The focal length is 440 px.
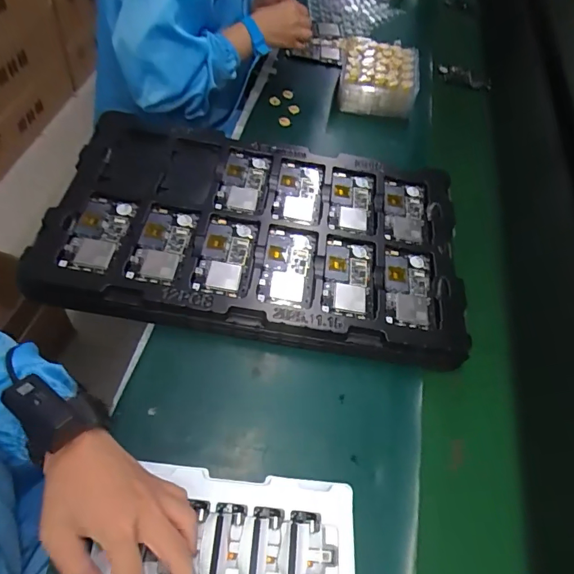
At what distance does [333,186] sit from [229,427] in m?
0.39

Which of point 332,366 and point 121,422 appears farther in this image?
point 332,366

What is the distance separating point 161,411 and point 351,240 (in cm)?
33.9

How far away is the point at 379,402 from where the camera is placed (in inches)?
21.26

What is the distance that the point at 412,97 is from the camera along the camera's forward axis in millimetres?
808

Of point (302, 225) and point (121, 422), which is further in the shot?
point (302, 225)

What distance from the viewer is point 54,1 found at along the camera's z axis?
164.5cm

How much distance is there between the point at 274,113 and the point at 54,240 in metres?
0.48

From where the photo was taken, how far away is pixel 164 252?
0.57 m

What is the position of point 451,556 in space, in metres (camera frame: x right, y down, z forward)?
(0.209, 0.343, 0.560)

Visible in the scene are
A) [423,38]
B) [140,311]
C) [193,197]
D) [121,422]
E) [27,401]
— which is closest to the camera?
[27,401]

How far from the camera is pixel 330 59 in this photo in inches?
36.89

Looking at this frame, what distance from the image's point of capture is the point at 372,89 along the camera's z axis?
0.80m

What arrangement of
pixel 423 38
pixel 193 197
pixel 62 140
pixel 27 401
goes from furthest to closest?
pixel 62 140
pixel 423 38
pixel 193 197
pixel 27 401

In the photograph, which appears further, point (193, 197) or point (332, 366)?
point (193, 197)

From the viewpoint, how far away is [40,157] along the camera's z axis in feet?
5.45

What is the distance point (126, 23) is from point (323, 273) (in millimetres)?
520

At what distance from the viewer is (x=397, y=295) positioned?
0.59m

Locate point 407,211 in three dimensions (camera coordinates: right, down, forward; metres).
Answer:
(0.183, -0.115, 0.674)

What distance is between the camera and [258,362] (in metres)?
0.55

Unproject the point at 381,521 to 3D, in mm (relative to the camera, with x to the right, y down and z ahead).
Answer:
(98, 245, 459)

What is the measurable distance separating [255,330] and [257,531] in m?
0.22

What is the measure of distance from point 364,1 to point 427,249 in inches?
29.98
